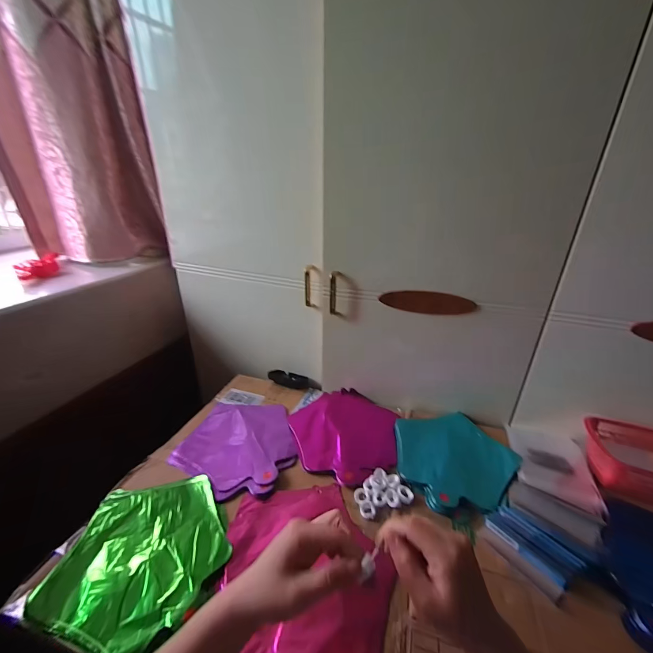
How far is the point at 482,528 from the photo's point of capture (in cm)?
51.8

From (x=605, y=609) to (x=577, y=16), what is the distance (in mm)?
843

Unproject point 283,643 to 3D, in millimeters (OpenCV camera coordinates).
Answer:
(-52, 385, 384)

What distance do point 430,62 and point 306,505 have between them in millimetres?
821

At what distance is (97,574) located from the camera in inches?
17.70

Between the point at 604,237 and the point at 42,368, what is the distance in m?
1.68

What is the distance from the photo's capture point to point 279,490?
1.915 feet

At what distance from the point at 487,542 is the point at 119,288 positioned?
119.8 centimetres

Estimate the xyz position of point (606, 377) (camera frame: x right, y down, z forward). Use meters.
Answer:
(0.917, 0.167, 1.036)

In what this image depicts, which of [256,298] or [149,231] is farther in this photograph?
[149,231]

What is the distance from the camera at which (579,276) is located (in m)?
1.03

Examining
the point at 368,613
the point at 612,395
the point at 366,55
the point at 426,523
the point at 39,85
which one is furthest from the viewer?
the point at 612,395

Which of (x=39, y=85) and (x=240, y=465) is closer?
(x=240, y=465)

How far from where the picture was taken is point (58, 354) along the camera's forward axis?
0.91m

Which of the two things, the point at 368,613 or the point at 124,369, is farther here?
the point at 124,369

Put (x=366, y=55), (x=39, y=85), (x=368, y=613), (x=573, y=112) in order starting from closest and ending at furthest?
(x=368, y=613) < (x=573, y=112) < (x=366, y=55) < (x=39, y=85)

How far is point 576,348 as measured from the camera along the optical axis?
1096 millimetres

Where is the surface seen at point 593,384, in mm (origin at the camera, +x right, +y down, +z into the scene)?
(913, 199, 1083)

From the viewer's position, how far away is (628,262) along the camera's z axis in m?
0.93

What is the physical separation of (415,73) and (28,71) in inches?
41.28

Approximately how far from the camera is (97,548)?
491 millimetres

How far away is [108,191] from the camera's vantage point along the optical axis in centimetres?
96.8

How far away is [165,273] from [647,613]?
4.638 feet
